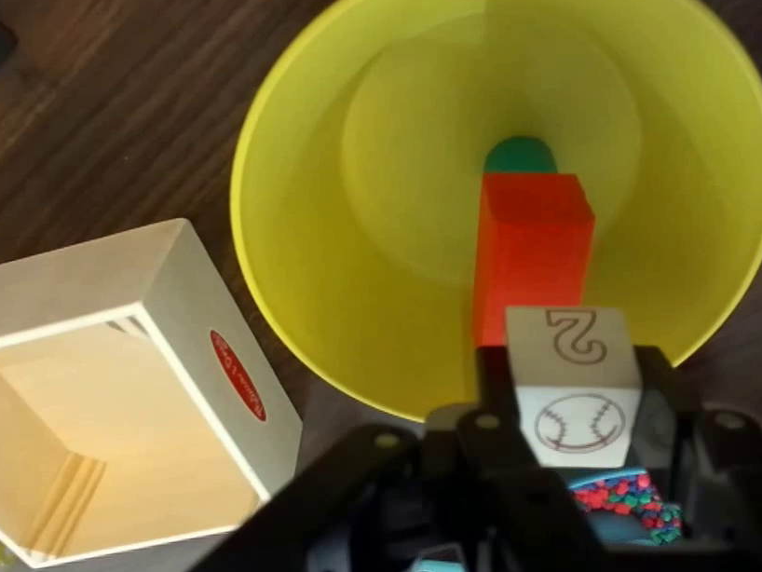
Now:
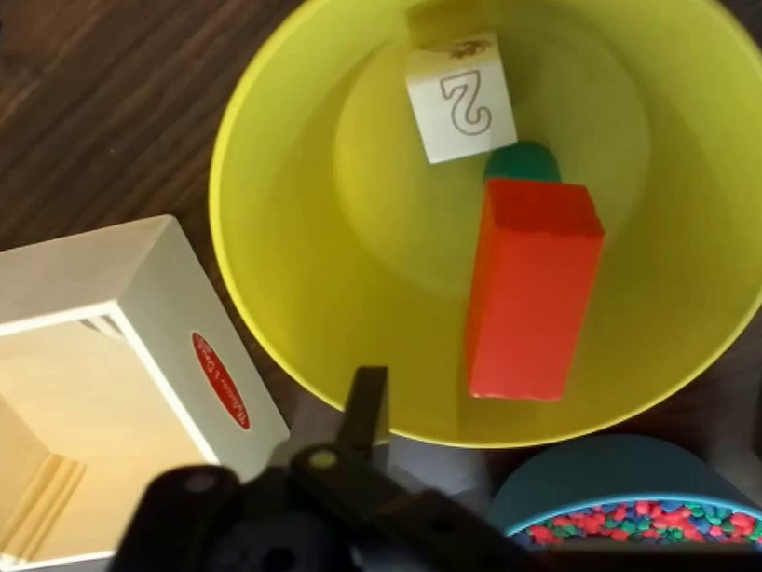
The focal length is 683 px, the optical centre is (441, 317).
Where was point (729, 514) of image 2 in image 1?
hidden
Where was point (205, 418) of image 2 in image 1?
[226, 412]
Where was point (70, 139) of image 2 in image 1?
[86, 148]
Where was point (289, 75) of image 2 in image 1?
[301, 82]
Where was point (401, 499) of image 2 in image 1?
on the gripper
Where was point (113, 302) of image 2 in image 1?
[138, 303]
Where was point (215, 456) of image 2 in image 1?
[236, 447]
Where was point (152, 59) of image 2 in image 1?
[164, 69]
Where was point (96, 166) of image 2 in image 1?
[111, 173]
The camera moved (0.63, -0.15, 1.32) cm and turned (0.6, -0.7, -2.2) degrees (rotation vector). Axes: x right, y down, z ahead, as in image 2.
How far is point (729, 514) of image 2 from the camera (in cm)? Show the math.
Match in image 1: hidden, so can't triangulate
Estimated depth ~ 31.3 cm
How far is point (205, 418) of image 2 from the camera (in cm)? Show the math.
Match in image 1: (226, 412)
Lens distortion: small
With the camera's turn undone = (226, 412) rotated by (-0.6, 0.7, 2.2) degrees = (231, 411)
Shift in x = 231 - 205 = 26 px
Pixels from centre = 231 - 441 = -210 px
Depth = (focal length * move right - pixels from centre * move ahead) / shift = (683 * 0.63 - (-210) * 1.32) / 26 = (430.29 - (-277.2)) / 26 = 707.49 / 26 = 27.2 cm
